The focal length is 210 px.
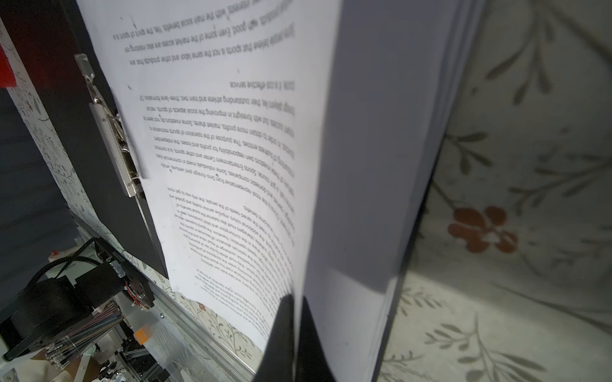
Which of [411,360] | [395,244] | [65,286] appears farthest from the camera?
[65,286]

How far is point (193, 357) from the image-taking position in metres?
0.385

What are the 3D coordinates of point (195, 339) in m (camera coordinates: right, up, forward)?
(-0.157, -0.225, 0.338)

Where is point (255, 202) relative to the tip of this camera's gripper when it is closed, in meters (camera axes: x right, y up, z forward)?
(-0.022, 0.041, 0.033)

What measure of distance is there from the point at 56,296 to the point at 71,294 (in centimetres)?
1.8

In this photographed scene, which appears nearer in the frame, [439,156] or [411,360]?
[439,156]

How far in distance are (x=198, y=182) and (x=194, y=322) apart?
0.252 meters

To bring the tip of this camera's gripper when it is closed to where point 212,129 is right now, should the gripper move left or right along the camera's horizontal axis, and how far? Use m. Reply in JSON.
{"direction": "left", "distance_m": 0.045}

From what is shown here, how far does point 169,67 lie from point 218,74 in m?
0.038

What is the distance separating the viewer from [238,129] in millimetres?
109

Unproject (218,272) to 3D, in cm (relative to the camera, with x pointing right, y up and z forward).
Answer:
(-6.7, -7.0, 18.8)

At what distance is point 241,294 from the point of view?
18.3cm

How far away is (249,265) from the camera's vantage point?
15.8 cm

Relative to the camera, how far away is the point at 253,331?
0.649 ft

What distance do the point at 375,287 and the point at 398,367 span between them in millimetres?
54

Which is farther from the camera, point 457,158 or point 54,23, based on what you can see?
point 54,23

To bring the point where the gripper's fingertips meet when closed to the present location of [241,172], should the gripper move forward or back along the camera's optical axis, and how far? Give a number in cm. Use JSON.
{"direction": "forward", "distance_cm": 2.7}

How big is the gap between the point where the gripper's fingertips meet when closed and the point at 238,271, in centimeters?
8.9

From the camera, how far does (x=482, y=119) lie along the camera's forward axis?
0.206 ft

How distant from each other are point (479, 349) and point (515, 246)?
0.050 meters

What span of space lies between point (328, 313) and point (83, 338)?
3.287 ft

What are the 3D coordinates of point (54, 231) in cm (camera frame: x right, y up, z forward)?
(-62.9, -11.1, 56.0)

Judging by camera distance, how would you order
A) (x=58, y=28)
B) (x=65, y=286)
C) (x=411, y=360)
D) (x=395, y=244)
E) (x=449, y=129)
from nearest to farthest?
(x=449, y=129)
(x=395, y=244)
(x=411, y=360)
(x=58, y=28)
(x=65, y=286)

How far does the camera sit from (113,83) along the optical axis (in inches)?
5.86

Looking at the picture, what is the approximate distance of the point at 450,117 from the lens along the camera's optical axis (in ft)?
0.218

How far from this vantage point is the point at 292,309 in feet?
0.267

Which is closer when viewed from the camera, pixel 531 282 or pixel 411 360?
pixel 531 282
